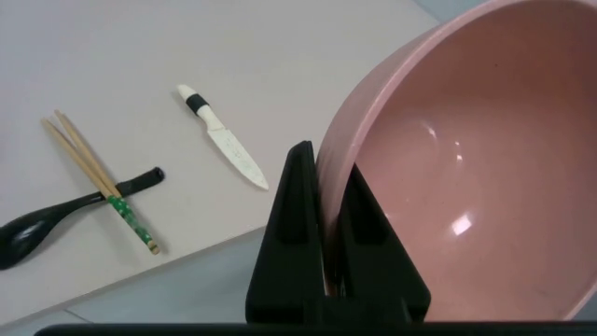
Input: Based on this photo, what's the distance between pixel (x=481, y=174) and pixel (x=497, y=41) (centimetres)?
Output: ~7.5 cm
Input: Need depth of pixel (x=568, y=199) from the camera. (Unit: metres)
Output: 0.156 m.
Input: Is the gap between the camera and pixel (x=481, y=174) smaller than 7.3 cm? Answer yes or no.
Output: No.
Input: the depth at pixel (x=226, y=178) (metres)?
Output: Close to 0.373 m.
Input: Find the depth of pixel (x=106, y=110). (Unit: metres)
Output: Close to 0.403 m.
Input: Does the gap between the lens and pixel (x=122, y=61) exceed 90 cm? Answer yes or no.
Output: No.
